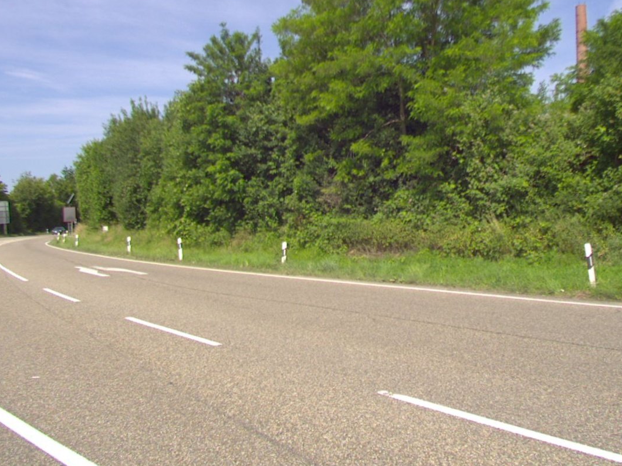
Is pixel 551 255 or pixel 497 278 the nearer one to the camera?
pixel 497 278

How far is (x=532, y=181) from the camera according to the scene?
16.2 metres

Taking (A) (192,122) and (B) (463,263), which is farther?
(A) (192,122)

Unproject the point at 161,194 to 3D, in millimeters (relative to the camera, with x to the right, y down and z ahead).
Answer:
(-8858, -2227, 34781)

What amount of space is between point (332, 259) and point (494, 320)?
10.8 meters

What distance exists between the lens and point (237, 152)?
26.2 metres

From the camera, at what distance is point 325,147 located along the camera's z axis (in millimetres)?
22275

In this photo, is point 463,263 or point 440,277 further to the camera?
point 463,263

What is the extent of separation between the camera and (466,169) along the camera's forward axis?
18469 millimetres

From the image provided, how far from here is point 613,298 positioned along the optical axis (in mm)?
10794

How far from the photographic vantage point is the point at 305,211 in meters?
22.6

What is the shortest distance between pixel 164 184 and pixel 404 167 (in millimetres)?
18562

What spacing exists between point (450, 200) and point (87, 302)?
11879 millimetres

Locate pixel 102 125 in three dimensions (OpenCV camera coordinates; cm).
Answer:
(-1597, -799, 4509)

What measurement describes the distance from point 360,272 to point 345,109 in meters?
8.19

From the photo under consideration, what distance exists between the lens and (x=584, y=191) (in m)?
15.0

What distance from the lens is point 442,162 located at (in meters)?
19.2

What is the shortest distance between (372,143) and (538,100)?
611cm

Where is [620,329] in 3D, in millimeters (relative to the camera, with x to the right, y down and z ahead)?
(4273, 1298, 8003)

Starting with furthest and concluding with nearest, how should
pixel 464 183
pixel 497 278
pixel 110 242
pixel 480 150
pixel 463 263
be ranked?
pixel 110 242
pixel 464 183
pixel 480 150
pixel 463 263
pixel 497 278

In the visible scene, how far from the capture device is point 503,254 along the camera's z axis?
15.7m

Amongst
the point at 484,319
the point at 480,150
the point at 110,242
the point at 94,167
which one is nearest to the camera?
the point at 484,319

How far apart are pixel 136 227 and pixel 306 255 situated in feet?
82.1
